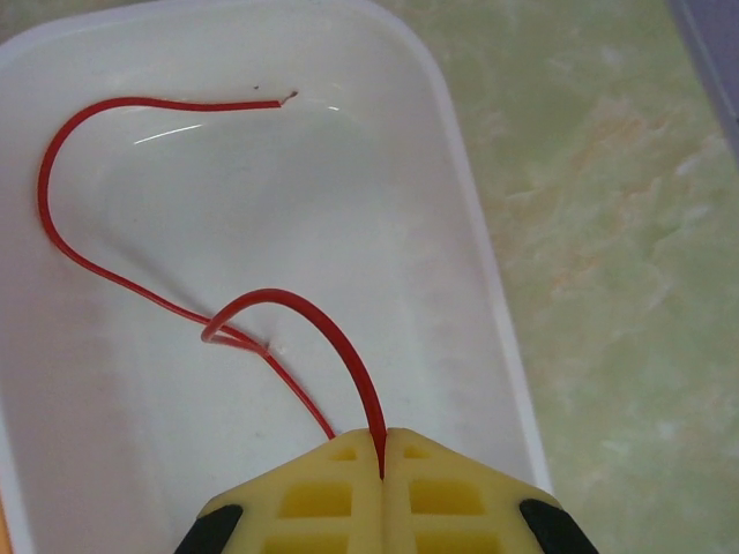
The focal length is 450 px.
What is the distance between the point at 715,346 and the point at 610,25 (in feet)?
0.582

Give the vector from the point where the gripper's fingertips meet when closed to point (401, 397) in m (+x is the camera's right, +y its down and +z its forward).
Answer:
(0.011, 0.019, 0.116)

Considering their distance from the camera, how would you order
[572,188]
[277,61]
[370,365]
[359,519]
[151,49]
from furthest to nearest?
[572,188], [370,365], [277,61], [151,49], [359,519]

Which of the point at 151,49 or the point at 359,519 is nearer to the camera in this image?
the point at 359,519

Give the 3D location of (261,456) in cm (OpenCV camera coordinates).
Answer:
(-4.9, 7.9, 19.9)

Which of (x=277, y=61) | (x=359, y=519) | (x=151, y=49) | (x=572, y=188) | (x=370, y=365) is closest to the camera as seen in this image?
(x=359, y=519)

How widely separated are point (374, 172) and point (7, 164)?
0.455ft

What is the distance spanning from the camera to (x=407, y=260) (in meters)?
0.210

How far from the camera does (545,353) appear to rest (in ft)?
0.724

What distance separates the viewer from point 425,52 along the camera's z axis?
153mm

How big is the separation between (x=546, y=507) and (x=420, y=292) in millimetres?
150

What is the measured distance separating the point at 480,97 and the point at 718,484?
0.231 meters

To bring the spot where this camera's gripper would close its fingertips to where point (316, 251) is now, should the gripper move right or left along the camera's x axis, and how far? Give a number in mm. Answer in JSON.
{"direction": "left", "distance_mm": 27}

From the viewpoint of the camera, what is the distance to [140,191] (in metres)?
0.197

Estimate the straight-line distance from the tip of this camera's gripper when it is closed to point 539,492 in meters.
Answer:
0.036

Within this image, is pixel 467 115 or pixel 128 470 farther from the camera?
pixel 467 115

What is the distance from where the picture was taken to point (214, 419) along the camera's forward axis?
0.648ft

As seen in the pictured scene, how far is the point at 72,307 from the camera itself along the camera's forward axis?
17.5 centimetres

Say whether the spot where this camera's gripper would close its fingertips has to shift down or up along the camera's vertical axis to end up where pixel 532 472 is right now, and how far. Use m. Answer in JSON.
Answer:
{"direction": "down", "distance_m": 0.030}

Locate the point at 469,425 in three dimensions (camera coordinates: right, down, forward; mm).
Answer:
(44, 67, 202)

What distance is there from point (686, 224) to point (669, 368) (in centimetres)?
7.6

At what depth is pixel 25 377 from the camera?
0.143 m

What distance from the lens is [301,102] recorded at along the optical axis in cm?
20.3

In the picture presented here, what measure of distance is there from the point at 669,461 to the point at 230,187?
0.253m

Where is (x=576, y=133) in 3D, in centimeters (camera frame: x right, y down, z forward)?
(10.5, -7.4, 22.9)

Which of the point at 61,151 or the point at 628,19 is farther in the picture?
the point at 628,19

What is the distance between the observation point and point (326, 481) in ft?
0.234
